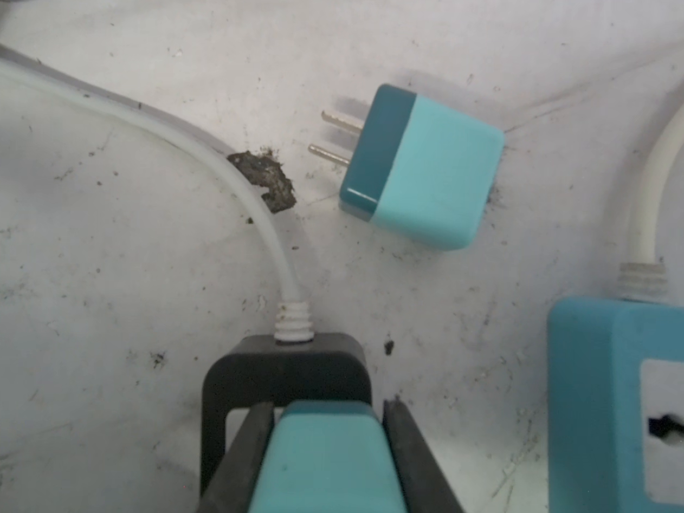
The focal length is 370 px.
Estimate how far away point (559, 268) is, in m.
0.136
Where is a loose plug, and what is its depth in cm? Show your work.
Location: (421, 168)
Opposite edges: (379, 225), (426, 98)
Span in pixels = √((426 - 379)² + (225 - 98)²) = 135 px
True span ≈ 4.2 cm
Distance from the camera = focal length × true span / span in pixels = 370 × 4.2 / 135 = 11.5 cm
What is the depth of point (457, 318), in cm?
13.4
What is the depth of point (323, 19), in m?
0.155
